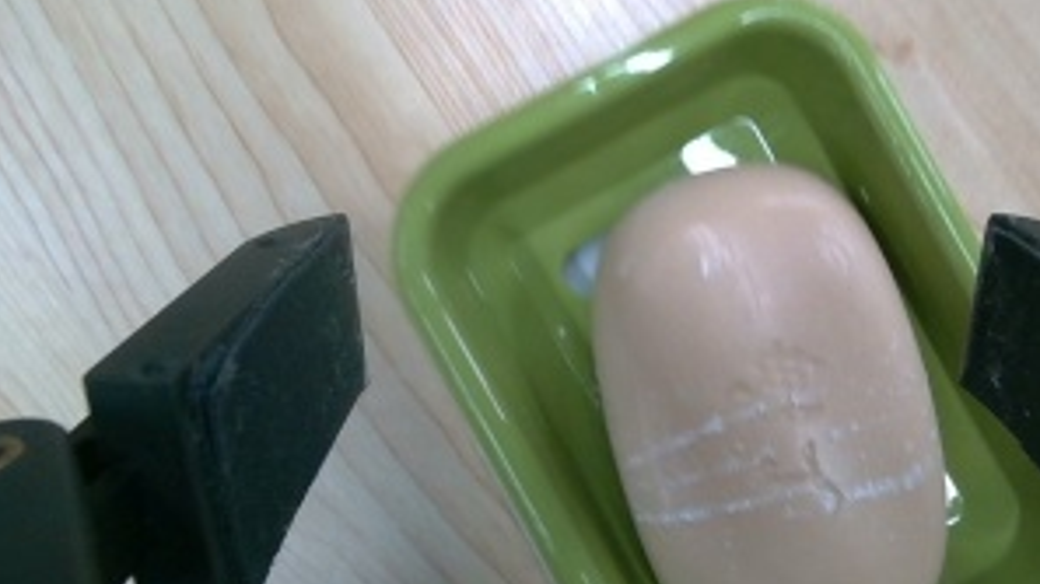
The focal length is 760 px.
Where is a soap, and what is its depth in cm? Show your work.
Position in the image: (754, 344)
Opposite edges: (615, 446), (927, 383)
Span in pixels = sqrt((927 - 615)^2 + (446 - 383)^2) = 318 px
Real span: about 5.5 cm
Depth = focal length * real span / span in pixels = 760 * 5.5 / 318 = 13.1 cm
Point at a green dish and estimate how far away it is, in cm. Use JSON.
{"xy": [754, 85], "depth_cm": 15.1}
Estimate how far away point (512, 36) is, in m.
0.168
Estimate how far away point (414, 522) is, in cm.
16.0
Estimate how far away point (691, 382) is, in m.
0.127
